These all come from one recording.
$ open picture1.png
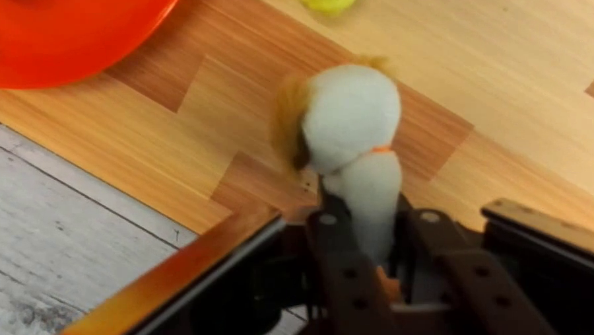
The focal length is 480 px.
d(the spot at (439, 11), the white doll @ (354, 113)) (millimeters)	65
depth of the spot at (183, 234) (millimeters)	232
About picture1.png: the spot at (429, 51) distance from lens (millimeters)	184
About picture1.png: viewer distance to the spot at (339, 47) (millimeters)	188
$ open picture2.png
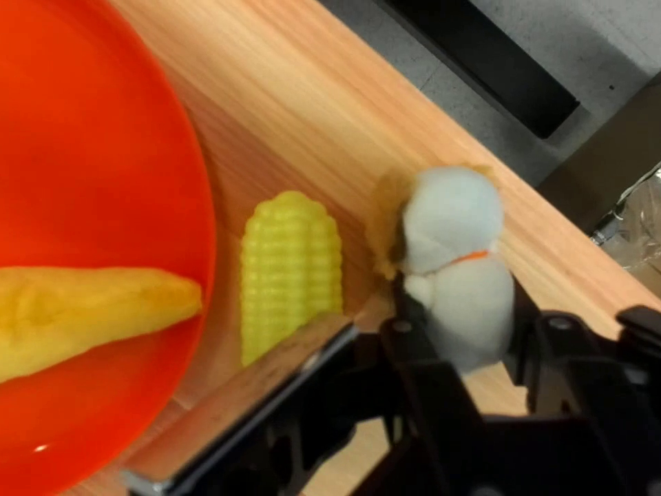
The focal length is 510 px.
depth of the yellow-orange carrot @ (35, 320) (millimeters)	150
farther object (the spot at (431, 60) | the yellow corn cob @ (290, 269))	spot at (431, 60)
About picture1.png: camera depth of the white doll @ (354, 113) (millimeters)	142
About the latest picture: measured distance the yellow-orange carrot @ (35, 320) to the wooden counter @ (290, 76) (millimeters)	114
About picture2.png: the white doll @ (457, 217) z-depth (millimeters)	146
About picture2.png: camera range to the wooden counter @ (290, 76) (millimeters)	188
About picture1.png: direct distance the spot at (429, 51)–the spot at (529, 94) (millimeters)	41
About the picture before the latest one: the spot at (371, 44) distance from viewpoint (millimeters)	186
